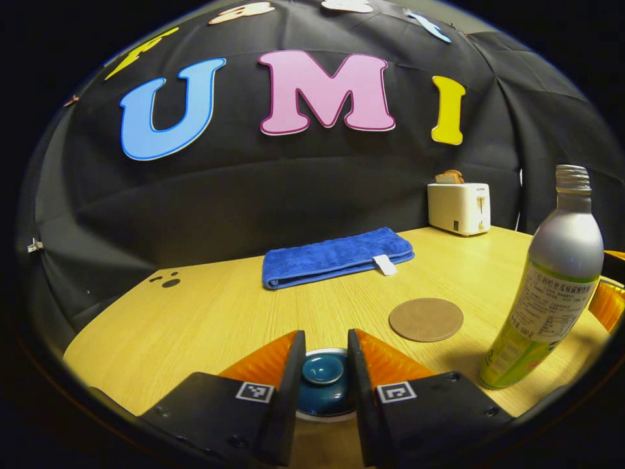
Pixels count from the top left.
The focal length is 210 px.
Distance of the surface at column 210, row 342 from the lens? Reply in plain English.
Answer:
Maybe 221 millimeters.
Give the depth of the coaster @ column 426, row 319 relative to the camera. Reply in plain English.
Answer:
Close to 200 millimeters.
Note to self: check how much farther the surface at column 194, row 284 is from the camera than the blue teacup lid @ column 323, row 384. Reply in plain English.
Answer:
Roughly 349 millimeters farther from the camera.
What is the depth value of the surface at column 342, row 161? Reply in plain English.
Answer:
That's 520 millimeters.
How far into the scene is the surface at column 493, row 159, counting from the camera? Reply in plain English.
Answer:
568 millimeters.
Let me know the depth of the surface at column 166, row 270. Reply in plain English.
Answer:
Roughly 549 millimeters from the viewpoint.
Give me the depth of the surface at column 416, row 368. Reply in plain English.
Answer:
Estimated at 74 millimeters.
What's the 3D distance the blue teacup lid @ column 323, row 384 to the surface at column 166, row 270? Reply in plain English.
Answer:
Somewhere around 668 millimeters.
